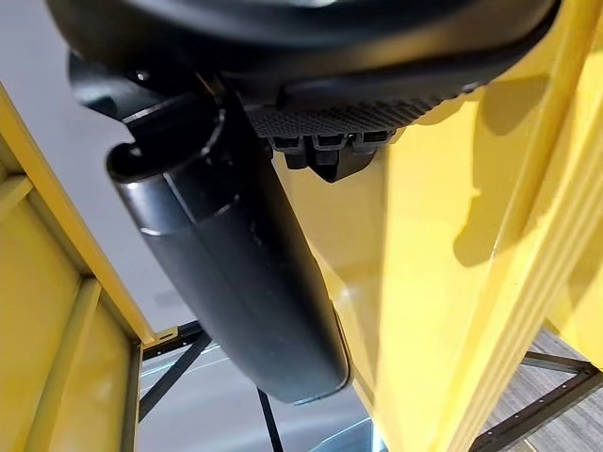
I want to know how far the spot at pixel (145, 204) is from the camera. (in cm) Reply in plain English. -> Roughly 5.1 centimeters.
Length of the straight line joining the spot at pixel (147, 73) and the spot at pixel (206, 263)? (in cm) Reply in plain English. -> Best guess: 3.6 centimeters.
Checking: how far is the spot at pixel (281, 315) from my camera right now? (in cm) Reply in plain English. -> Maybe 6.5 centimeters.
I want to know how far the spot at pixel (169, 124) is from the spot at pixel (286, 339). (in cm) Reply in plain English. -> Close to 5.4 centimeters.
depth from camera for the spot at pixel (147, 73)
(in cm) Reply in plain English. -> 5.1 centimeters or so.
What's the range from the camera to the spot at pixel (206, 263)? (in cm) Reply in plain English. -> The depth is 5.6 centimeters.
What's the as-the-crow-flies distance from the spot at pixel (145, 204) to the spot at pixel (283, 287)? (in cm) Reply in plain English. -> I get 3.2 centimeters.
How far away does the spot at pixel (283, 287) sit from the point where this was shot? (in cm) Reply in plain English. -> 6.3 centimeters, roughly.
